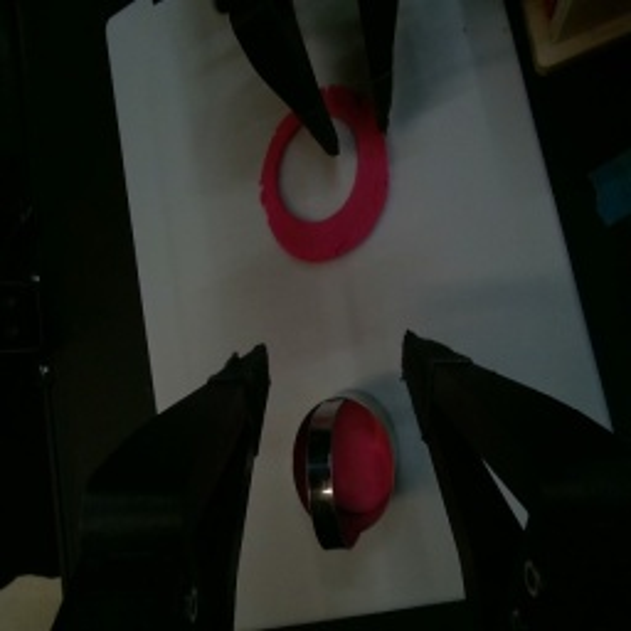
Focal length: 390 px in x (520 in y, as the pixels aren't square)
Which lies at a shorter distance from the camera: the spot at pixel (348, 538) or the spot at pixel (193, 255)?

The spot at pixel (348, 538) is nearer the lens.

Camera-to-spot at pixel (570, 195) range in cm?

Roughly 19 centimetres from the viewpoint.

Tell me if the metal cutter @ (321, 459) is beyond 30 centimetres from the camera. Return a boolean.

false

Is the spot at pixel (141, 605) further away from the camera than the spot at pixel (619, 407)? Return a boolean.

false

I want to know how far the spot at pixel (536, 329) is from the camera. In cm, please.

Depth: 19 centimetres.

